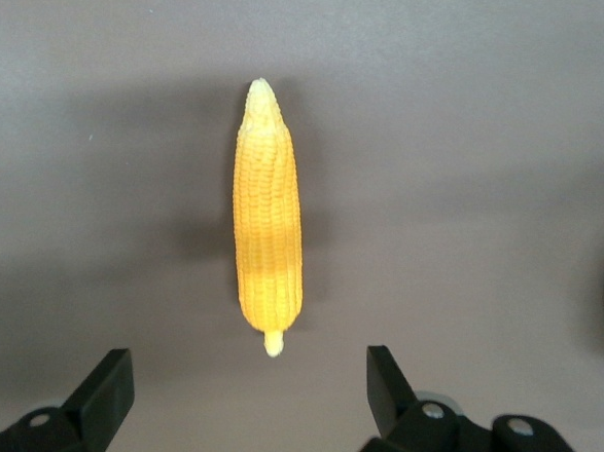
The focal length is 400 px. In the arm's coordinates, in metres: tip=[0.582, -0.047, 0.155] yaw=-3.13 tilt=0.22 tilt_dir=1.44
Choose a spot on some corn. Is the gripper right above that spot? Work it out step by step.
Corn: at (269, 236)
Spot straight below the gripper: (265, 235)
Error right in the picture: about 0.003 m
Error up in the picture: about -0.001 m
Picture right, in the arm's axes = (cos(yaw), sin(yaw)) = (cos(-3.13), sin(-3.13)) = (-1.000, -0.012)
Picture up, in the arm's axes = (-sin(yaw), cos(yaw)) = (0.012, -1.000)
Move = error right * picture right + error up * picture up = 0.003 * (-1.000, -0.012) + (-0.001) * (0.012, -1.000) = (-0.003, 0.001) m
Goal = tip + move = (0.582, -0.047) + (-0.003, 0.001) = (0.579, -0.046) m
Length of the move = sqrt((-0.003)^2 + 0.001^2) = 0.003 m
Lined up (within 0.02 m)? 0.003 < 0.02, so yes
